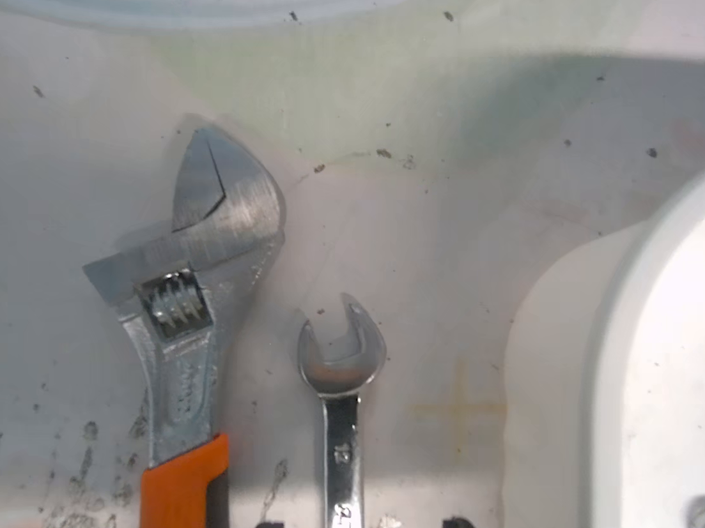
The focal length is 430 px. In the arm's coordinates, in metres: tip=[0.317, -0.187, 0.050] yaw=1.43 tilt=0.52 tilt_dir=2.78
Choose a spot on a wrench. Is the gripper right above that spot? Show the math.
Wrench: at (342, 470)
Going straight down, the gripper lands at: (348, 461)
Error right in the picture ≈ -0.002 m
Error up in the picture ≈ -0.003 m
Picture right, in the arm's axes = (cos(yaw), sin(yaw)) = (cos(1.43), sin(1.43)) = (0.140, 0.990)
Picture up, in the arm's axes = (-sin(yaw), cos(yaw)) = (-0.990, 0.140)
Move = error right · picture right + error up · picture up = -0.002 · (0.140, 0.990) + (-0.003) · (-0.990, 0.140) = (0.003, -0.002) m
Goal = tip + move = (0.317, -0.187) + (0.003, -0.002) = (0.320, -0.189) m
Length of the move = √(0.003² + (-0.002)²) = 0.004 m
Lined up (within 0.02 m)? 0.004 < 0.02, so yes
